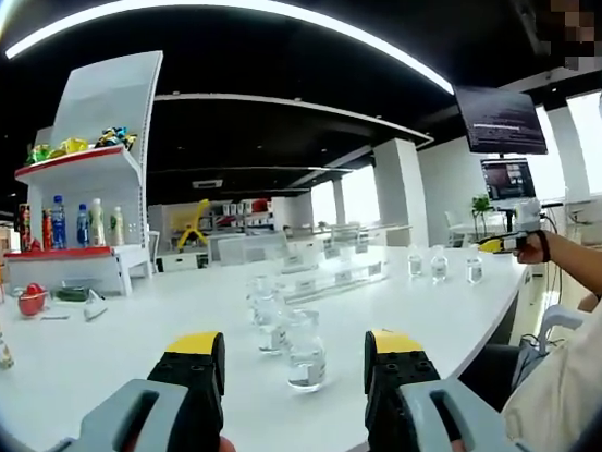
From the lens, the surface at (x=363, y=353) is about 10.7 in away.
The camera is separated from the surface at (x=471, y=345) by 8.3 in.
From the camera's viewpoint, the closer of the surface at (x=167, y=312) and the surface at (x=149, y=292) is the surface at (x=167, y=312).
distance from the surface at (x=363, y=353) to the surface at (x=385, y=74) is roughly 136.3 in
